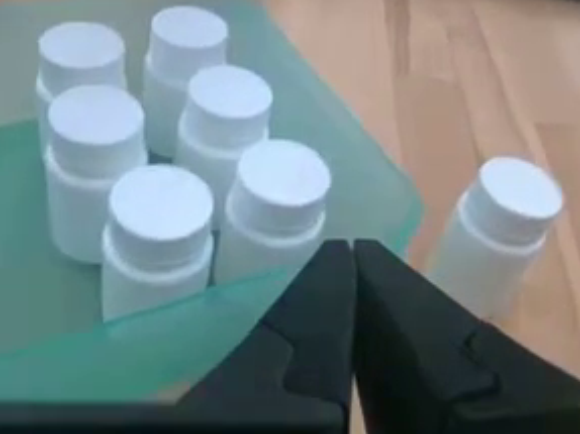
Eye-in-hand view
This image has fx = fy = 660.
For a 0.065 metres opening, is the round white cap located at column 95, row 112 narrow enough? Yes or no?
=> yes
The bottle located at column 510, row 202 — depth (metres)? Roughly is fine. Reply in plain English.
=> The distance from the camera to the bottle located at column 510, row 202 is 0.27 metres.
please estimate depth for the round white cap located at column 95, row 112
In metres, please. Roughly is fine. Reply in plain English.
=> The round white cap located at column 95, row 112 has a depth from the camera of 0.25 metres.
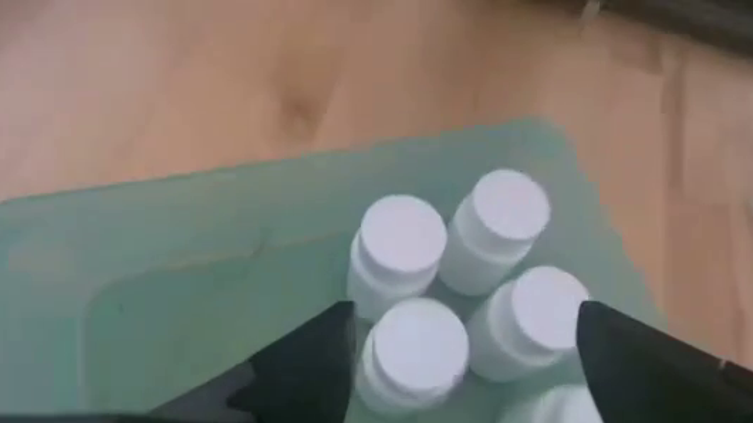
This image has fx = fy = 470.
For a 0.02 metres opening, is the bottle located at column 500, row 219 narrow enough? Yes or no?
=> no
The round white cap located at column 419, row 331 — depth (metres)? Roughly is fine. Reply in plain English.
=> The distance from the camera to the round white cap located at column 419, row 331 is 0.17 metres.
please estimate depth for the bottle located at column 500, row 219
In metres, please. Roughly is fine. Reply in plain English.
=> The bottle located at column 500, row 219 has a depth from the camera of 0.20 metres.
